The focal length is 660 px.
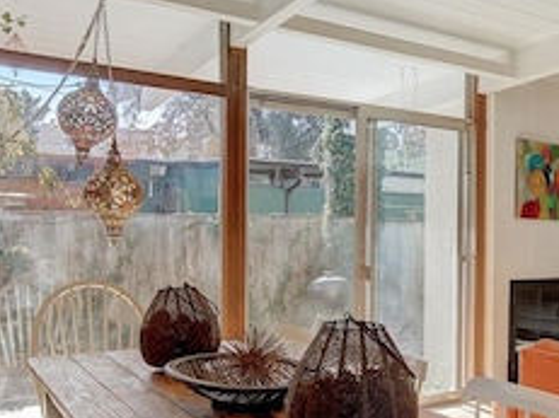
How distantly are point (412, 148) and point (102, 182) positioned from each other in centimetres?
230

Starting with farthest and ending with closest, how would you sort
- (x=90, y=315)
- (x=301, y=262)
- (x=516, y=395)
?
(x=301, y=262) → (x=90, y=315) → (x=516, y=395)

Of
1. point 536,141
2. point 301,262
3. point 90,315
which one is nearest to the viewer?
point 90,315

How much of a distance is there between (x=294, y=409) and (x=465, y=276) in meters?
3.67

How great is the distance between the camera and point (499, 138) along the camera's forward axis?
15.0 ft

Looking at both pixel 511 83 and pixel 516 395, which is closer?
pixel 516 395

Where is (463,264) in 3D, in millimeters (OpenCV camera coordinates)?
(1351, 407, 4597)

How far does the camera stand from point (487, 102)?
182 inches

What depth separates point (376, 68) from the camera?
426 cm

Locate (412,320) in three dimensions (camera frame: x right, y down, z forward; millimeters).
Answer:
(946, 781, 4455)

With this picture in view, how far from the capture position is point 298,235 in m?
4.00

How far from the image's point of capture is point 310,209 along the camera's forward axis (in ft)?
13.3

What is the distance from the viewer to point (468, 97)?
4.62 metres

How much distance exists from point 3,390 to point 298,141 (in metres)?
2.01

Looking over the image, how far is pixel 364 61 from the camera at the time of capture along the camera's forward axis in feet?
13.7

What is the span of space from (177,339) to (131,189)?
1.01 meters

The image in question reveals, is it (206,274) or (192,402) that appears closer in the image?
(192,402)

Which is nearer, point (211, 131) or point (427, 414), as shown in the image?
point (427, 414)

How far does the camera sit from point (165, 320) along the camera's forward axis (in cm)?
206

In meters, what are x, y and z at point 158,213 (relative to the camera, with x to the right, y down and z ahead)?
(-0.59, 0.04, 3.60)

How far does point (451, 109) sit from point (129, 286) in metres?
2.55

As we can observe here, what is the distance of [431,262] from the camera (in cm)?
454

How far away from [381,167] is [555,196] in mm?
1554
